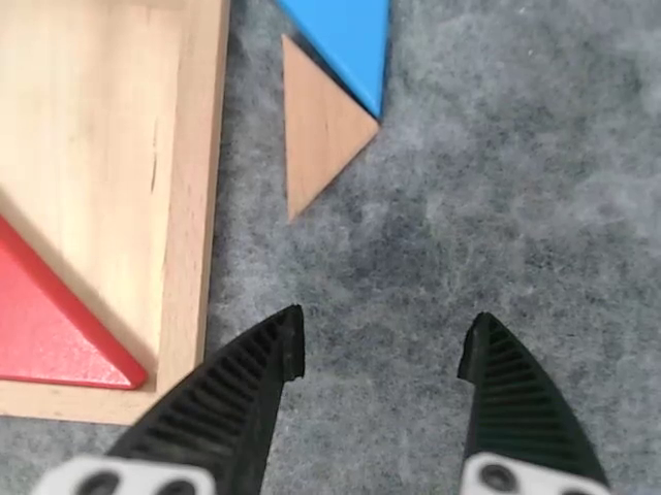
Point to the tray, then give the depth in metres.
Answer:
(196,206), 0.121 metres

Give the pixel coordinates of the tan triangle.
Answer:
(315, 128)

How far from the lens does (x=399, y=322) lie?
0.135 meters

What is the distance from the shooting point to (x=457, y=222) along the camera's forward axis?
13.3 cm

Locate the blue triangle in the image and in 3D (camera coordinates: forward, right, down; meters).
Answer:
[347, 37], at (0.119, 0.002, -0.054)

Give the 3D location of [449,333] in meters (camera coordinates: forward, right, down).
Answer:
(0.136, 0.032, 0.025)

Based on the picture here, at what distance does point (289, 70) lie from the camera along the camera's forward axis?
0.119 meters

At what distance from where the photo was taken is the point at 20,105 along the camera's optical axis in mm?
123

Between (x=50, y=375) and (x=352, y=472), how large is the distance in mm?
88

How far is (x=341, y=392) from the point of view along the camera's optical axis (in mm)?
137

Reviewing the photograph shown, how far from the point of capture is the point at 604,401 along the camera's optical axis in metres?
0.141

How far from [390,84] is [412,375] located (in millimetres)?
84

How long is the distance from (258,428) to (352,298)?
50 mm

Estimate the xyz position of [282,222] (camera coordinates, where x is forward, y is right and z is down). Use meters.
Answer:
(0.132, -0.016, -0.007)

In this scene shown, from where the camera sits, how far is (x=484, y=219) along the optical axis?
0.133m

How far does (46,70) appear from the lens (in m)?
0.123
